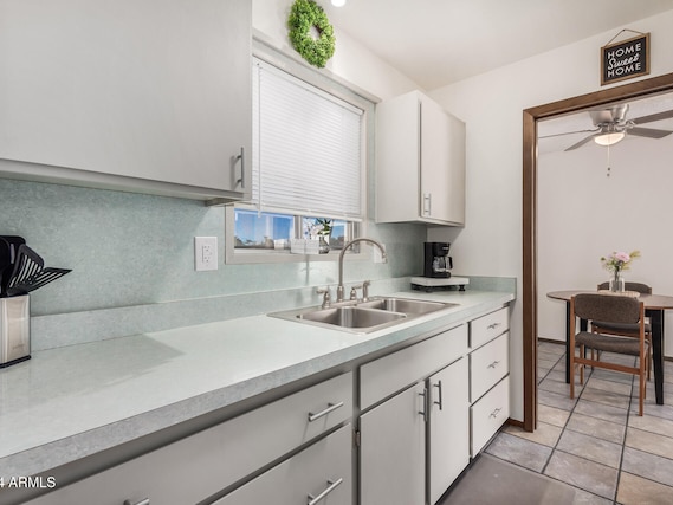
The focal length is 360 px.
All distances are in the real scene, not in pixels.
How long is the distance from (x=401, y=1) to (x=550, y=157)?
3611 mm

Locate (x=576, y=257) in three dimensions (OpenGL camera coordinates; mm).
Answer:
(2983, -59, -4360)

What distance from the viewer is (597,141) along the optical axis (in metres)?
3.32

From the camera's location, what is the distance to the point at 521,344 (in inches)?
93.3

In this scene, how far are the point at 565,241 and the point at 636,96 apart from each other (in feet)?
9.33

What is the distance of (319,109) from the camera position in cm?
199

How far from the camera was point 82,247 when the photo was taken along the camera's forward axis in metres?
1.15

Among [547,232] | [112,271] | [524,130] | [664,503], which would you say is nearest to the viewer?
[112,271]

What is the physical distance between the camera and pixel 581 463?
198cm

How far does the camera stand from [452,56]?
2332 millimetres

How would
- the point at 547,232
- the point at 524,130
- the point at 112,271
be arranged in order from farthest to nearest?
the point at 547,232 → the point at 524,130 → the point at 112,271

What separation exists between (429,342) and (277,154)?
1126 millimetres

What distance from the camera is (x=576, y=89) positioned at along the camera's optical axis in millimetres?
2170

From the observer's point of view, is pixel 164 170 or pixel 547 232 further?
pixel 547 232

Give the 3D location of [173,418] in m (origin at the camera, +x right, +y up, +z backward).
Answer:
(-0.31, -0.31, -0.69)

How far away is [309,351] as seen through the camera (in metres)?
1.01

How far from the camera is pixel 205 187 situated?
1130 millimetres

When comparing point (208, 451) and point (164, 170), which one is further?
point (164, 170)

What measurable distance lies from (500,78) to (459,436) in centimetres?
230

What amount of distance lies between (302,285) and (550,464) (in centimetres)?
171

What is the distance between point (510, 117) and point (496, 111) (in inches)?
4.6

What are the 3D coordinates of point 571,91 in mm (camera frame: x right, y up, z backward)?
(1465, 1000, -2185)

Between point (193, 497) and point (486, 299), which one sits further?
point (486, 299)
